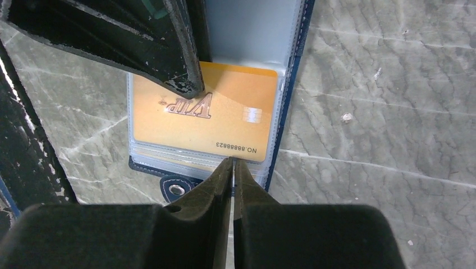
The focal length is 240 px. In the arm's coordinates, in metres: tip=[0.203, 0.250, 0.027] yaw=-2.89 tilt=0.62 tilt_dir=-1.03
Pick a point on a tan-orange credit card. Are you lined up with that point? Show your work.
Tan-orange credit card: pixel (217, 123)
Spot straight below the gripper: (239, 153)
Error right in the picture ≈ -0.009 m
Error up in the picture ≈ 0.025 m
Picture right, in the arm's axes = (cos(yaw), sin(yaw)) = (cos(-2.89), sin(-2.89)) = (-0.969, -0.249)
Picture up, in the arm's axes = (-sin(yaw), cos(yaw)) = (0.249, -0.969)
Move = error right · picture right + error up · picture up = -0.009 · (-0.969, -0.249) + 0.025 · (0.249, -0.969) = (0.015, -0.022) m
New position = tip + move = (0.203, 0.250) + (0.015, -0.022) = (0.218, 0.228) m
Length of the move = √(0.015² + (-0.022)²) = 0.027 m
Lined up (within 0.02 m)? 0.027 ≥ 0.02, so no
